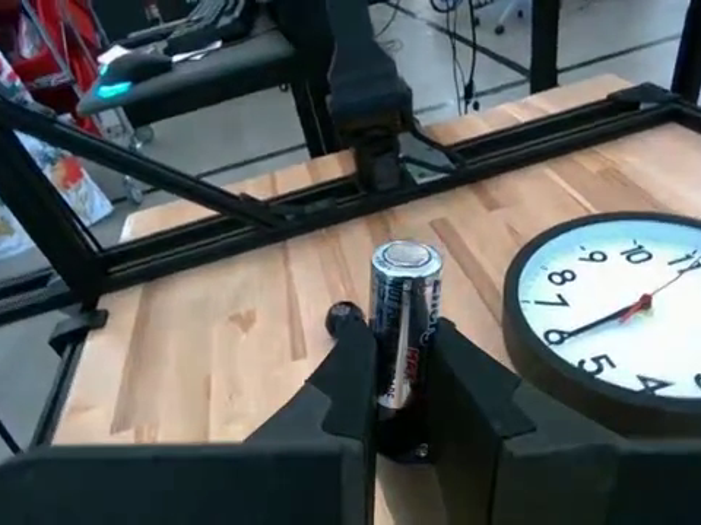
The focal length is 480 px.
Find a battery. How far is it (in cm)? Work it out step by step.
Location: (405, 261)
Endpoints: (397, 411), (408, 240)
Size in pixels = sqrt((408 - 397)^2 + (411 - 240)^2) = 171 px
True size ≈ 3.5 cm
Distance from the camera = focal length * true size / size in pixels = 480 * 3.5 / 171 = 9.8 cm
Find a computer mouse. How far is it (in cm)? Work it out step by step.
Location: (138, 66)
Endpoints: (100, 84), (164, 55)
Size in pixels = sqrt((164 - 100)^2 + (84 - 55)^2) = 70 px
True size ≈ 11.5 cm
Distance from the camera = focal length * true size / size in pixels = 480 * 11.5 / 70 = 78.9 cm
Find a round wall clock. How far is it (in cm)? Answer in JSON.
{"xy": [663, 315], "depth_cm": 34.6}
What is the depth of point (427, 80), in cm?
318.0
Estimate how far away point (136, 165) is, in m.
0.48
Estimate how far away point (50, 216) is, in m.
0.49
